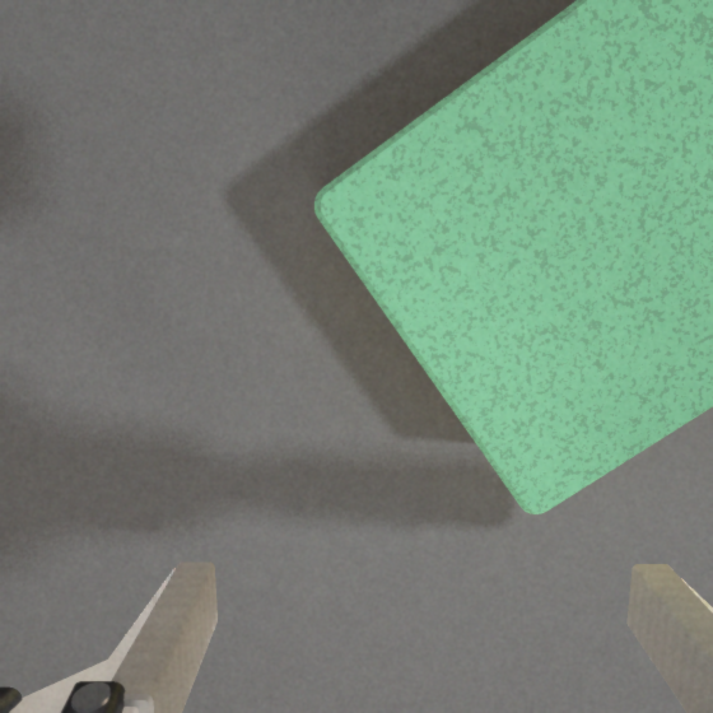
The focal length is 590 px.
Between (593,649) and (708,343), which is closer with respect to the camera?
(708,343)

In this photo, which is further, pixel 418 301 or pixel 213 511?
pixel 213 511

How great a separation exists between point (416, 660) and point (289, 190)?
0.120 metres

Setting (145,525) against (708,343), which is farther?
(145,525)

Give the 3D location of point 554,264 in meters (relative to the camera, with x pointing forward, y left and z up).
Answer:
(0.095, -0.032, 0.015)

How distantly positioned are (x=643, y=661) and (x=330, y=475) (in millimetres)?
97

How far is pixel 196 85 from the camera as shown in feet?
0.395

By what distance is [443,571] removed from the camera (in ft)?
0.479

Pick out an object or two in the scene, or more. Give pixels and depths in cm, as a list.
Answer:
- sponge (554,241): 9.4 cm

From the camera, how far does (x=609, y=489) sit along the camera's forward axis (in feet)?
0.466

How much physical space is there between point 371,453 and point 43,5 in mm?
116

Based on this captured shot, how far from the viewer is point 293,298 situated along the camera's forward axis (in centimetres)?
13.0

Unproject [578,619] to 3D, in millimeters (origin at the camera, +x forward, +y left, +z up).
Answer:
(150, -57, -67)

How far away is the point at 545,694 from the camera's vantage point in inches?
6.09

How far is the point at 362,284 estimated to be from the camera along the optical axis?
0.130 metres

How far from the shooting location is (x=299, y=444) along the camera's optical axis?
138mm

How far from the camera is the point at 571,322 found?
97mm

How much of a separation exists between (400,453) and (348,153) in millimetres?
69
